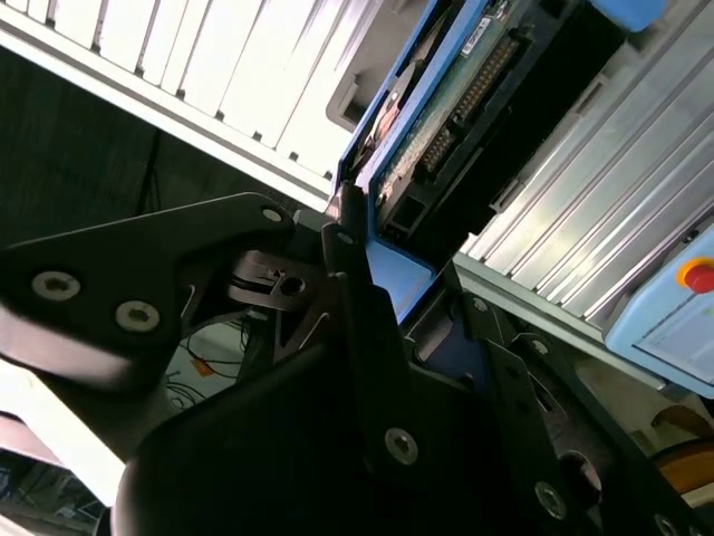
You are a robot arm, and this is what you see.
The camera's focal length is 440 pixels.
Question: What's the range from the camera to point (42, 150)? Tell me briefly.
Answer: The camera is 1.285 meters from point (42, 150).

Question: Estimate the distance from the camera to point (74, 180). Tell me briefly.
Answer: It's roughly 1.328 meters from the lens.

Question: Tell me the distance between the camera and point (527, 447). Tell me briefly.
Answer: 0.081 meters.

Question: Give an estimate of the distance between point (585, 262) and point (25, 189). Tell me briefly.
Answer: It comes to 1.559 meters.

Question: In terms of distance from the camera, does point (585, 262) exceed point (187, 35)? Yes or no?
Answer: yes

Question: Point (42, 150) from point (74, 180), distance? Tell me briefly.
Answer: Roughly 0.113 meters in a straight line.

Question: Estimate, in the real 3D scene, the distance from point (140, 333) to point (527, 447). Tell me briefly.
Answer: approx 0.070 meters

